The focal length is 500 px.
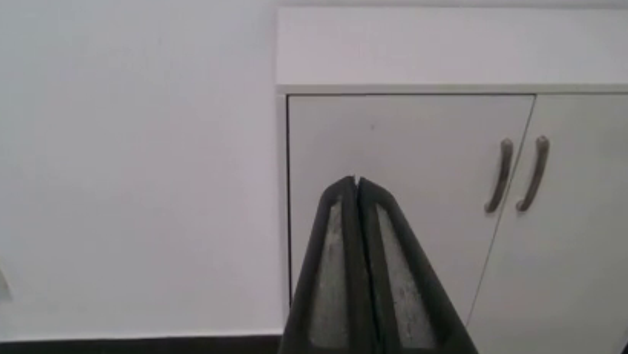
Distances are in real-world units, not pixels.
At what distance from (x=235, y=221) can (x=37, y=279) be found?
36.8cm

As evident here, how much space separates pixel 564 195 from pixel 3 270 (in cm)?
86.0

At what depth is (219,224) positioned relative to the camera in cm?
81.6

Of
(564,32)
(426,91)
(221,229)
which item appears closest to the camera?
(426,91)

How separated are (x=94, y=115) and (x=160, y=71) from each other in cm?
11.7

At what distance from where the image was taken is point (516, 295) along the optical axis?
592mm

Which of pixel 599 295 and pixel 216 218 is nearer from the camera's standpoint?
pixel 599 295

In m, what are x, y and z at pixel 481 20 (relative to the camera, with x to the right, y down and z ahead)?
(0.194, -0.179, 0.595)

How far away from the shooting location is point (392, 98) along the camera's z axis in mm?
440

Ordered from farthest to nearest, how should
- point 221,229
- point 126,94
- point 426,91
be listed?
point 221,229 > point 126,94 > point 426,91

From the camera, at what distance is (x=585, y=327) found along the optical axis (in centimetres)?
63.3

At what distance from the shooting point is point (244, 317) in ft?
3.091

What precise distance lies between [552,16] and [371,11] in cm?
22.3

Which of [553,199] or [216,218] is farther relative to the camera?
[216,218]

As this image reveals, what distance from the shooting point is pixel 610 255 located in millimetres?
564

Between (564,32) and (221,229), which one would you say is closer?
(564,32)

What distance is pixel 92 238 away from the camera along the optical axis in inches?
32.08

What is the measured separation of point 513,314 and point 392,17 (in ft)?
1.272

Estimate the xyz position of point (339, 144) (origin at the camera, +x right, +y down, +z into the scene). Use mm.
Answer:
(23, -28, 459)

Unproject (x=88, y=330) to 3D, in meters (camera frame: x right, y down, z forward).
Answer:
(-0.428, 0.290, 0.930)

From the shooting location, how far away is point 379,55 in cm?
48.1

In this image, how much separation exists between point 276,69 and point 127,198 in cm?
43.5

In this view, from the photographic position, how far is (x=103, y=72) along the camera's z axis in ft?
2.205
